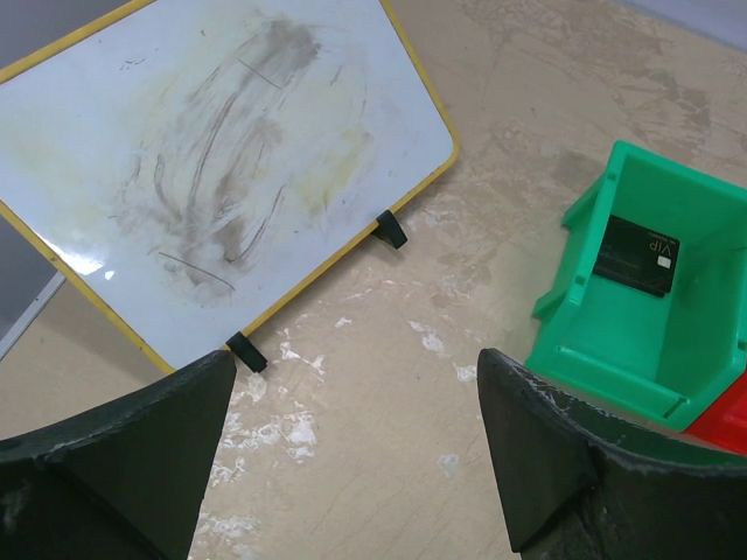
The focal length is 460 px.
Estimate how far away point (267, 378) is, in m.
0.347
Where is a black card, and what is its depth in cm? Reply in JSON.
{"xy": [636, 257], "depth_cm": 39.0}
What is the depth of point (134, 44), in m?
0.277
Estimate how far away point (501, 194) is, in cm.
41.1
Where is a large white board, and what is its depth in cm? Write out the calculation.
Position in the image: (195, 154)
Opposite edges: (51, 247), (408, 54)
Span in pixels = sqrt((408 - 51)^2 + (247 - 54)^2) = 406 px
True span ≈ 28.7 cm
Distance from the camera = focal length * true span / span in pixels = 460 * 28.7 / 406 = 32.5 cm
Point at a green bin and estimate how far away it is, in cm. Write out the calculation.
Position in the image: (660, 356)
Opposite edges: (611, 401), (701, 173)
Span in pixels = sqrt((701 - 611)^2 + (401 - 173)^2) = 245 px
True span ≈ 18.2 cm
Distance from the camera = focal length * true span / span in pixels = 460 * 18.2 / 245 = 34.2 cm
